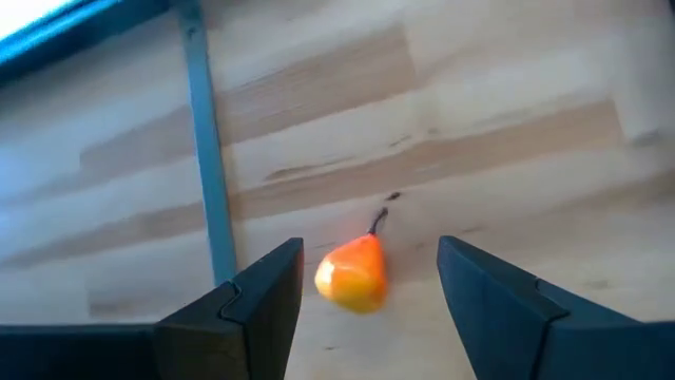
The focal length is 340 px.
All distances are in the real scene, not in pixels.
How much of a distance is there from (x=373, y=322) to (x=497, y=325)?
0.090m

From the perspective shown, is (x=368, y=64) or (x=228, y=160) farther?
(x=228, y=160)

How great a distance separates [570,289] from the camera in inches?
5.14

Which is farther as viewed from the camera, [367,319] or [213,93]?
[213,93]

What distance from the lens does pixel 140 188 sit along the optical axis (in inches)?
8.12

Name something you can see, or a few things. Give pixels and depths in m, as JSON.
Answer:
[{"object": "small orange pear-shaped fruit", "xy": [353, 271], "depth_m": 0.137}]

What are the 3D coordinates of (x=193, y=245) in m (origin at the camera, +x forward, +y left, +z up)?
(0.190, 0.085, -0.031)

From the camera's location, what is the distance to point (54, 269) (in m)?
0.227

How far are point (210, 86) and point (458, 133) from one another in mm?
139

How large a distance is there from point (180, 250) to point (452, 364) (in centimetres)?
15.3

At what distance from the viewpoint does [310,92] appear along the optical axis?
174 millimetres

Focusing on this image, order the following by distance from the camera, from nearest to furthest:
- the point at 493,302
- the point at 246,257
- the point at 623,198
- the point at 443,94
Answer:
1. the point at 493,302
2. the point at 623,198
3. the point at 443,94
4. the point at 246,257

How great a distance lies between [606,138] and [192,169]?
7.85 inches

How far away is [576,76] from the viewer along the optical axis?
0.448 ft

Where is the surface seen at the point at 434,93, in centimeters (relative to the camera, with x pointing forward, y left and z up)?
(15.4, -4.1, 4.4)

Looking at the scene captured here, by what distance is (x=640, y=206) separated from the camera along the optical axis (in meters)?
0.124

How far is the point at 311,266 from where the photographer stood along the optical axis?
0.167 meters

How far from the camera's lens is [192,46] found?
0.201 meters
